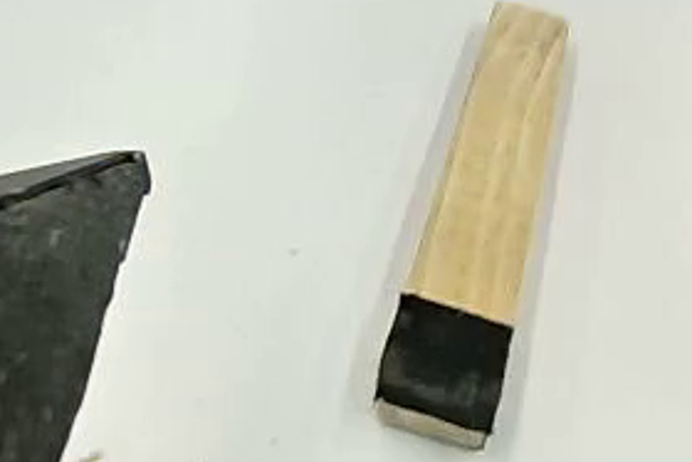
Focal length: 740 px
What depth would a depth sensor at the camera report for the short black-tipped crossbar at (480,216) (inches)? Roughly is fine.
7

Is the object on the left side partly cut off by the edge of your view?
Yes, it runs out of view at the left edge.

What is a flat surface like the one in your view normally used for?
Resting things on

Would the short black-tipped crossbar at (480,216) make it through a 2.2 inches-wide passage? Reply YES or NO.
YES

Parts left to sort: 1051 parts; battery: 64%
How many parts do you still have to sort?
1051 parts

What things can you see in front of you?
I see a wooden bar with a black band near one end and a dark object at the left, on a white surface.

